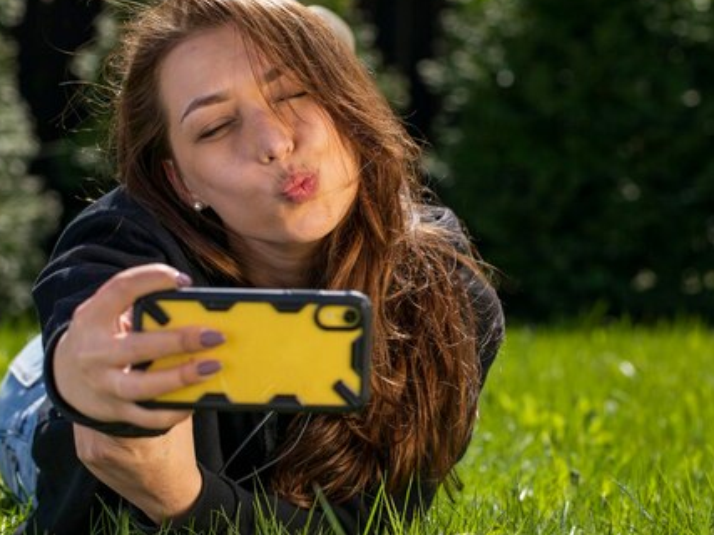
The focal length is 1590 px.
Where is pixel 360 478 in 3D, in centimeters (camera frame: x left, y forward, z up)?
(0, 227, -30)

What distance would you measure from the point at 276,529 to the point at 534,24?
504 centimetres

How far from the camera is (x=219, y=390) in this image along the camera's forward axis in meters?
1.63

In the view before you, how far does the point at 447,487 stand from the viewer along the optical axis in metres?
2.43

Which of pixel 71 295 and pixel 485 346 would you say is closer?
pixel 71 295

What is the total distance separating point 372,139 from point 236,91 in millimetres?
222

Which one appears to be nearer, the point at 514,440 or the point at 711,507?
the point at 711,507

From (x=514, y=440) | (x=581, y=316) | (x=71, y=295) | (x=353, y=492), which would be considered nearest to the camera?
(x=71, y=295)

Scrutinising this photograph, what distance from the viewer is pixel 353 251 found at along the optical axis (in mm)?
2158

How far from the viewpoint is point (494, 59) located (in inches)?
275

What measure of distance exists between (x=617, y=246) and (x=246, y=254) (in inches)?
185

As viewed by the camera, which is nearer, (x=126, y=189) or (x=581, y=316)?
(x=126, y=189)

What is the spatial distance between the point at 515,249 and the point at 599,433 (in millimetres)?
3171

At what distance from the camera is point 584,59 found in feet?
22.3

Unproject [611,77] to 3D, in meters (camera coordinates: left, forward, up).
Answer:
(-1.10, 6.84, 0.82)

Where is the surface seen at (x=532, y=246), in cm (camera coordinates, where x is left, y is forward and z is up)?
(-75, 680, 9)

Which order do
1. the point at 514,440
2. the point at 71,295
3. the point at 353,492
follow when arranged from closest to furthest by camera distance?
the point at 71,295 → the point at 353,492 → the point at 514,440

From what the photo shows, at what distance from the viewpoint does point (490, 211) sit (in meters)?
6.75

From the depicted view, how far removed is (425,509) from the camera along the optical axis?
234 centimetres

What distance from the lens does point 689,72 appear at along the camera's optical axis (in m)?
6.84

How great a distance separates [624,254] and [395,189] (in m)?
4.69

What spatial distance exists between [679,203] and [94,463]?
5195 mm

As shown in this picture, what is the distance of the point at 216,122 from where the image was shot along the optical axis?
2.04 m
